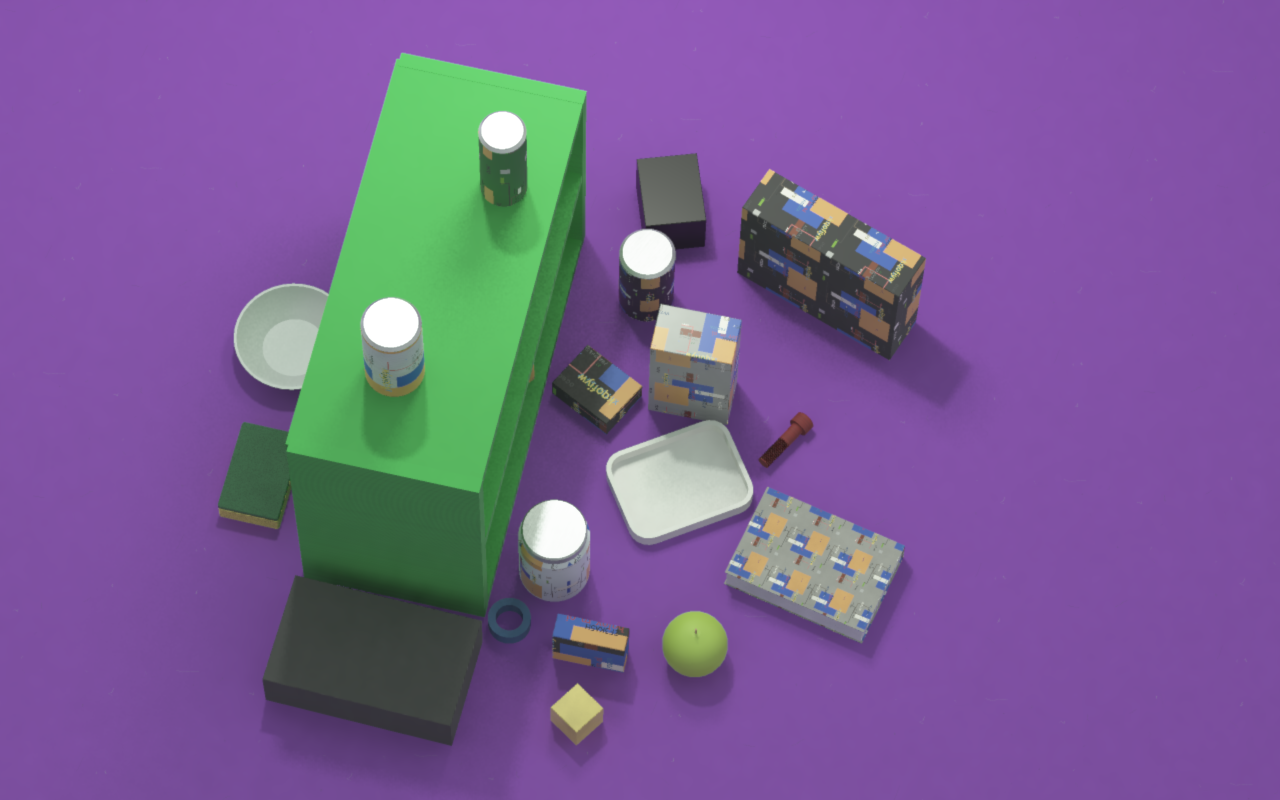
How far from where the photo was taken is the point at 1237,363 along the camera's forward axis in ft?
17.553

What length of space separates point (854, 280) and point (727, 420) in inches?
9.08

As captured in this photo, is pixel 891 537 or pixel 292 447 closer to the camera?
pixel 292 447

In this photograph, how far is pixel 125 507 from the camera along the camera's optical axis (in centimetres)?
525.0

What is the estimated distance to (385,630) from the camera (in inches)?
201.54

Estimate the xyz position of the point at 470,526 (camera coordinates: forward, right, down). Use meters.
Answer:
(4.965, -0.188, 0.140)

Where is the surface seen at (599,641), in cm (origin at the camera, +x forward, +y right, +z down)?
(511.3, -4.6, 27.5)

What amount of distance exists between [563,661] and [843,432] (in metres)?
0.440

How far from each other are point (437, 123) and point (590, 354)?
0.392 meters

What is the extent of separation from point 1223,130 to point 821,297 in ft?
1.860

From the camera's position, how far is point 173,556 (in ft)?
17.142

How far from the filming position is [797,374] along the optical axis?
5.336m

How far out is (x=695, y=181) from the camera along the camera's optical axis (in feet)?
17.602

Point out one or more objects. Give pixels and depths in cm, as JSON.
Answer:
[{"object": "bolt", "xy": [787, 438], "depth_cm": 527.8}]

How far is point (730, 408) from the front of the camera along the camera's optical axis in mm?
5303

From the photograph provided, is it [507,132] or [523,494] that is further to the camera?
[523,494]

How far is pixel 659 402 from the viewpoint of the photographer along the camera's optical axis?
17.349 ft
